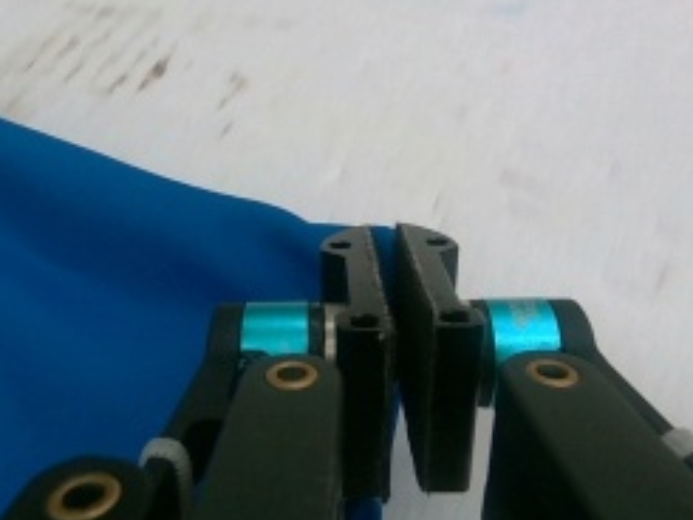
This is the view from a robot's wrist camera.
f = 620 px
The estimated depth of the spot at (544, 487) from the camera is 2.4 inches.
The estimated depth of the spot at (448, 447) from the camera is 3.4 inches.
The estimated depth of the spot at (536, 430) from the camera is 2.5 inches.
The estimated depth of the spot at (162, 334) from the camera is 5.5 inches.
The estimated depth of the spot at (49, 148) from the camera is 7.1 inches.
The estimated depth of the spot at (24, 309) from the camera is 6.0 inches.
